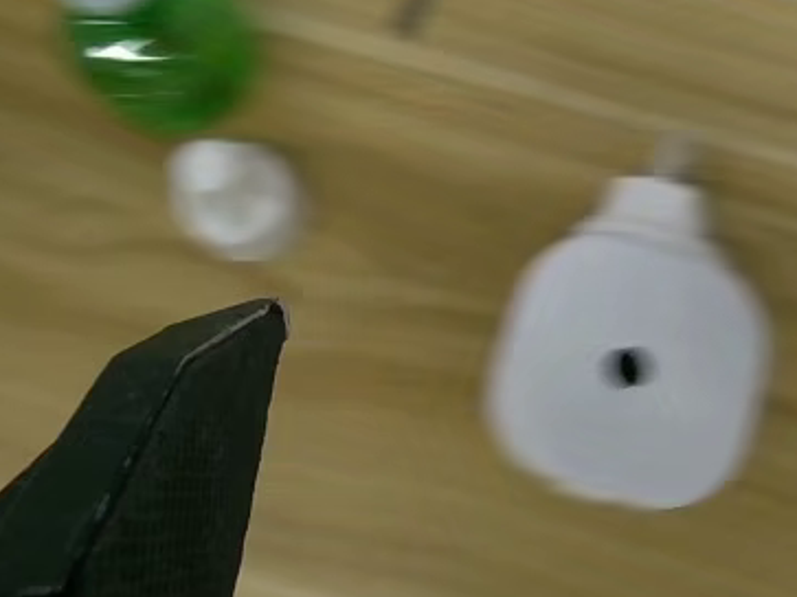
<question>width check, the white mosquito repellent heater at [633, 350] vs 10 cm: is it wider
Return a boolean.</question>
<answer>false</answer>
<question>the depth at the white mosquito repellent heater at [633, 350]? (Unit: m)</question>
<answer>about 0.195 m</answer>
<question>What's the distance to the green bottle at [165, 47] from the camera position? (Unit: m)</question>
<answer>about 0.203 m</answer>
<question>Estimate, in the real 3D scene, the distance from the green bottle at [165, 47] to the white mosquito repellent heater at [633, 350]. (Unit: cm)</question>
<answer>about 13.1 cm</answer>
